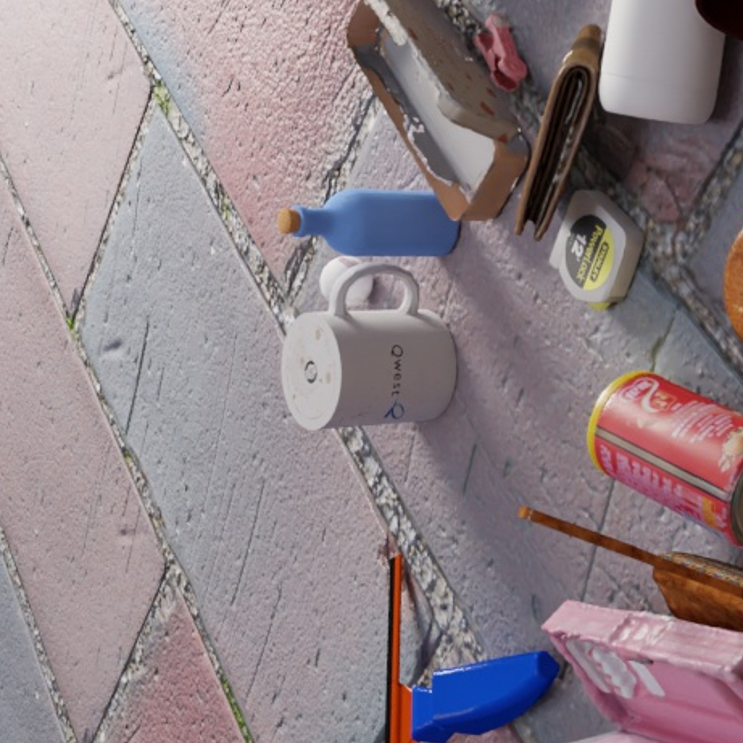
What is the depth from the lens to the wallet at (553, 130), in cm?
92.5
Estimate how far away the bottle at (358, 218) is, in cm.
104.1
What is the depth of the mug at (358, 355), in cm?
106.6
